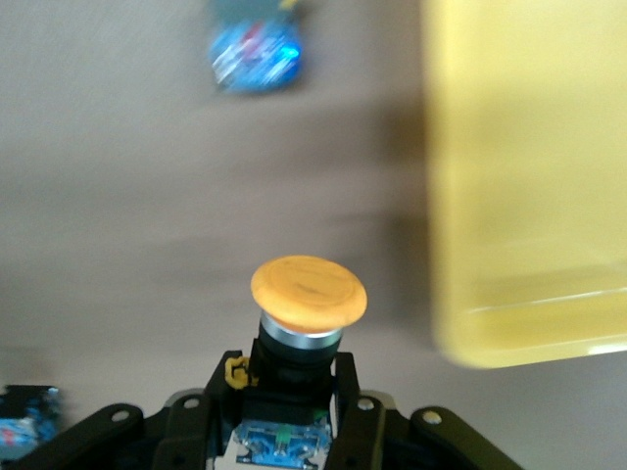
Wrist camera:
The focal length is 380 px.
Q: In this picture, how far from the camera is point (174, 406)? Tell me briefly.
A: Roughly 11.5 centimeters from the viewpoint.
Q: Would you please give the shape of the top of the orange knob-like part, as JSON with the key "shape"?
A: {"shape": "round"}
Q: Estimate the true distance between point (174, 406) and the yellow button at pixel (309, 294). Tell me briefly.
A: Around 5.4 centimeters.
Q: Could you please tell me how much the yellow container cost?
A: I'm sorry, but the photo can't show what the yellow container cost.
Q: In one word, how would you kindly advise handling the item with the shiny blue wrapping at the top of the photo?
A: Gently
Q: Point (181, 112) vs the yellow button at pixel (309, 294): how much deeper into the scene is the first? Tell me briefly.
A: By about 7.1 centimeters.
